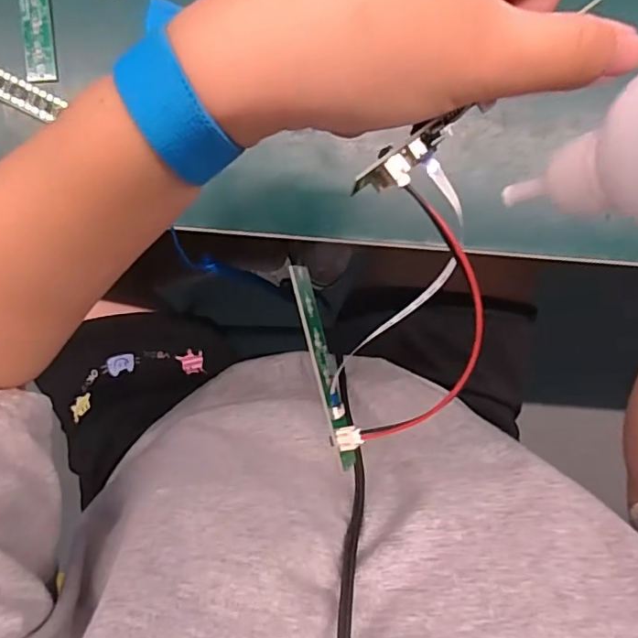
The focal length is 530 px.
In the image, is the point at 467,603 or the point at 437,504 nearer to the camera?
the point at 467,603

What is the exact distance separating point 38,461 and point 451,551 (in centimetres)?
18.2

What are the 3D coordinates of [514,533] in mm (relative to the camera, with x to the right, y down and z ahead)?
(83, 94, 243)

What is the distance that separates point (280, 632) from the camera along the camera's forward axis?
19.4 cm

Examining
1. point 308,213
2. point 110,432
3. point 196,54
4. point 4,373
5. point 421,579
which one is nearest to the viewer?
point 196,54

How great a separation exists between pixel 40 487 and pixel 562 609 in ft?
0.70

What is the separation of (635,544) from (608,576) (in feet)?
0.07

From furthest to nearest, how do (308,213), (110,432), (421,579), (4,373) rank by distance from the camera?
(110,432)
(308,213)
(421,579)
(4,373)

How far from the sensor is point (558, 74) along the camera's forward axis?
15.7 cm

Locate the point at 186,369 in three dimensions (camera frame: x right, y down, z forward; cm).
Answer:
(-13.5, 5.1, 51.6)

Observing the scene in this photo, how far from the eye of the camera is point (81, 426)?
48.1 cm

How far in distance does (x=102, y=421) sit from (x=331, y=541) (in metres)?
0.32

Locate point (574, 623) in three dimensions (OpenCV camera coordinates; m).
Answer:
(0.095, 0.117, 0.215)

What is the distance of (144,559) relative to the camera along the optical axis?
0.19 m

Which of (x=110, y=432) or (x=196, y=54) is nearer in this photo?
(x=196, y=54)

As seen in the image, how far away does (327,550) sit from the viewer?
0.757ft

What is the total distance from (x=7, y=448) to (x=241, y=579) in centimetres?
10.7

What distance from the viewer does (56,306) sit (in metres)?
0.20

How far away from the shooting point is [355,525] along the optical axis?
0.831ft

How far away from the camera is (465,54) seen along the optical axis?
14.6 cm

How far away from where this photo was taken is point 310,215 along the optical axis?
0.35 meters

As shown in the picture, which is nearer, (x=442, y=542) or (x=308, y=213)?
(x=442, y=542)

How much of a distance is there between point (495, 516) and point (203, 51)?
0.726 feet
